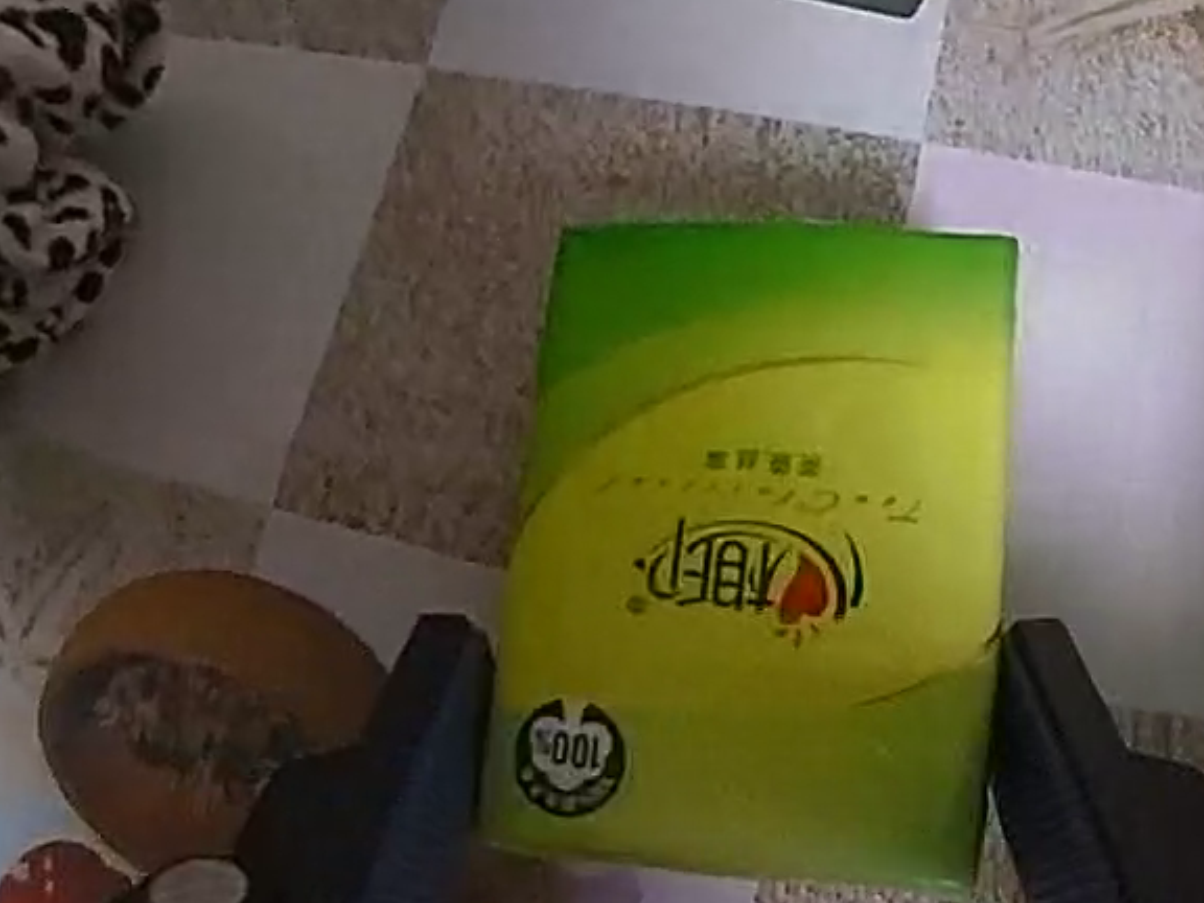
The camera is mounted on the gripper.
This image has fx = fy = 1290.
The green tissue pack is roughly 4 cm across.
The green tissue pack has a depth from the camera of 11 cm.
